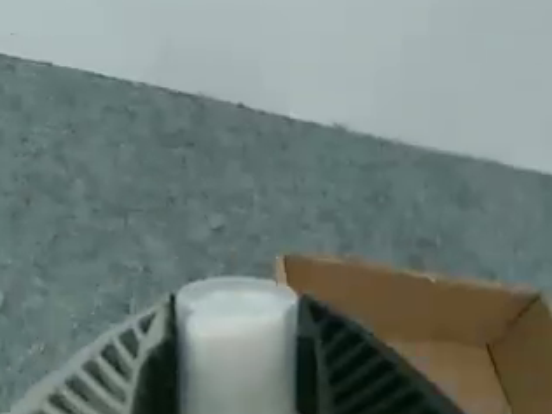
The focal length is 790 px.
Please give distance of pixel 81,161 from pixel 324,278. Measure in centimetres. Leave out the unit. 17.8
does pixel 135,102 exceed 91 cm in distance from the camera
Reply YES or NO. NO
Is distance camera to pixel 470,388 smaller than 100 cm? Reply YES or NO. YES
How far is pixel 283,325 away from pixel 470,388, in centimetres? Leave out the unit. 36.2
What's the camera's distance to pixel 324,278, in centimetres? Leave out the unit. 42.7
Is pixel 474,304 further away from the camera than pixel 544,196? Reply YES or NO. NO
